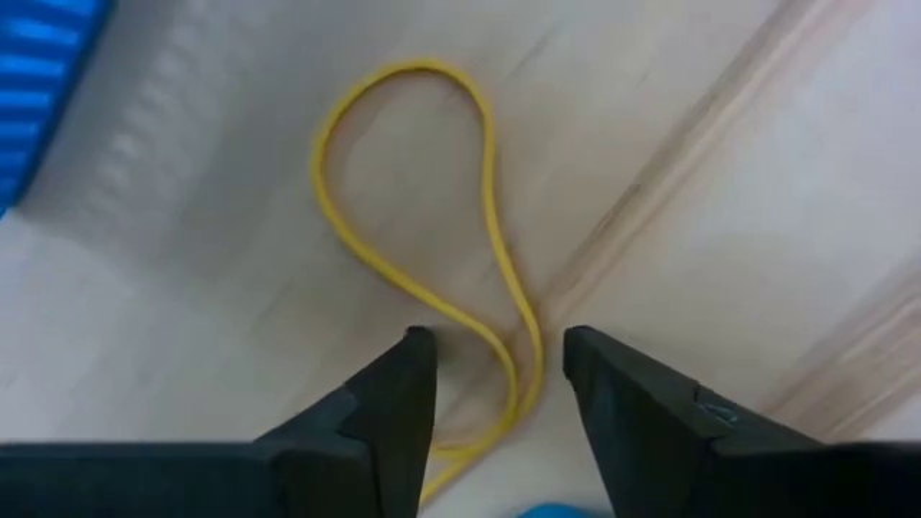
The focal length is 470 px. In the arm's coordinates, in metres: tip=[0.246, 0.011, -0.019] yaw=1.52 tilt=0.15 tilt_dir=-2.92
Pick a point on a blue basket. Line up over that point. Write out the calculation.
Blue basket: pixel (49, 28)
Where the gripper would land: (507, 344)
Gap right in the picture: about -0.083 m
Gap up in the picture: about 0.066 m
Picture right, in the arm's axes = (cos(yaw), sin(yaw)) = (cos(1.52), sin(1.52)) = (0.051, 0.999)
Picture up, in the arm's axes = (-sin(yaw), cos(yaw)) = (-0.999, 0.051)
Move = gap right * picture right + gap up * picture up = -0.083 * (0.051, 0.999) + 0.066 * (-0.999, 0.051) = (-0.070, -0.080) m
New position = tip + move = (0.246, 0.011) + (-0.070, -0.080) = (0.176, -0.069) m
Distance to move = sqrt((-0.070)^2 + (-0.080)^2) = 0.106 m
Lined up before the move (within 0.02 m)? 0.106 >= 0.02, so no
